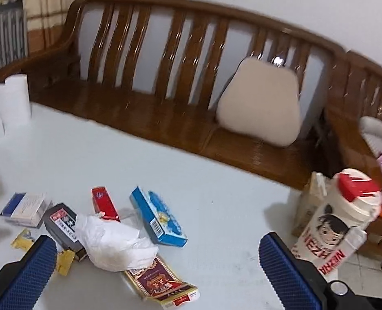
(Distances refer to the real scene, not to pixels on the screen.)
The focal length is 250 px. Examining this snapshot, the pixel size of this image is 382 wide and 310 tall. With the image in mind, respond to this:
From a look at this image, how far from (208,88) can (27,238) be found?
118.7cm

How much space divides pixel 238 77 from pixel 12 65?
3.732ft

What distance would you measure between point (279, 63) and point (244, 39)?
0.755 feet

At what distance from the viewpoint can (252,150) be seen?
1146 millimetres

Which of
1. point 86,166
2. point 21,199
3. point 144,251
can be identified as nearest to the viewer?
point 144,251

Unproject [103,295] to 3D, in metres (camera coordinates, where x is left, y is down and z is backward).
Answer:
(0.118, 0.199, -0.297)

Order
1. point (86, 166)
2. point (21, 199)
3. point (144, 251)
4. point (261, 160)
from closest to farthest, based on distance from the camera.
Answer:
point (144, 251) < point (21, 199) < point (86, 166) < point (261, 160)

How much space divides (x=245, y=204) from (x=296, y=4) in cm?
119.3

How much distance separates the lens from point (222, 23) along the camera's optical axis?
1.228m

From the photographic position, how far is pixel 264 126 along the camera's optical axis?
3.814ft

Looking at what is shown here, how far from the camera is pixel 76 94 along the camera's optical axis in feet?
4.296

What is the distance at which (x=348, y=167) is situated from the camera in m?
0.752

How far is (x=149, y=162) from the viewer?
0.554 m

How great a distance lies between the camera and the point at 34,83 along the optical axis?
4.003ft

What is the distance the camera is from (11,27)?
990 millimetres

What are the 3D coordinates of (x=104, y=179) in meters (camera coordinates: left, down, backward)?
(0.175, 0.049, -0.486)

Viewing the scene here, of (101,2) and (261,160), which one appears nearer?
(261,160)

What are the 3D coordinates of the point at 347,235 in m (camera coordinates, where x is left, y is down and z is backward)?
(-0.222, 0.106, -0.287)

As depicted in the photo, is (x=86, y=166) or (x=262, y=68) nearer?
(x=86, y=166)

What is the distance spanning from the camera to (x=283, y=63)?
4.070 ft

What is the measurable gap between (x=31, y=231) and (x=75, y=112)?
91.7 cm

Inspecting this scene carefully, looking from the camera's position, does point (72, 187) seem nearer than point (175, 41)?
Yes

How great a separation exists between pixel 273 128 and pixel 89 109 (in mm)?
915
